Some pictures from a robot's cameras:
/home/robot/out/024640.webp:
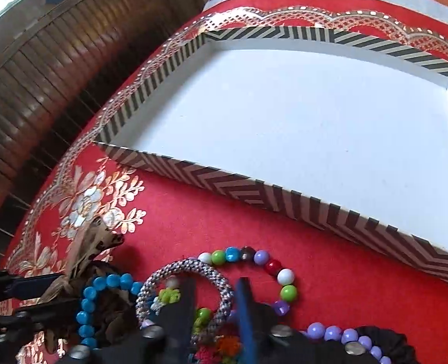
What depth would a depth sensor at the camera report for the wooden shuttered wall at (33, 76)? About 0.327 m.
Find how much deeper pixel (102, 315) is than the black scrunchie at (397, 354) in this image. Approximately 0.052 m.
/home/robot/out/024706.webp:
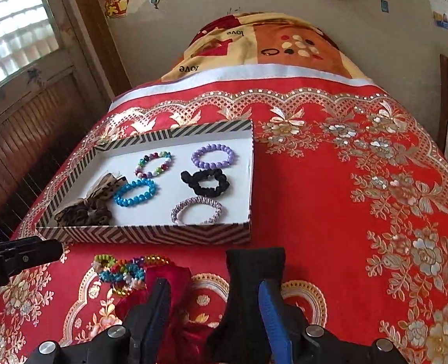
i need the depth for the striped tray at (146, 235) That's 0.258 m.
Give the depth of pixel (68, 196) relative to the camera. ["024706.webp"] Roughly 0.373 m.
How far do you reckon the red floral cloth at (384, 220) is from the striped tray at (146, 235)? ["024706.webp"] Straight line: 0.283 m.
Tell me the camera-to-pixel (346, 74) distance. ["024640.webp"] Depth: 0.213 m.
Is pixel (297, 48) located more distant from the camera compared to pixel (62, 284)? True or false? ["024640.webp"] True
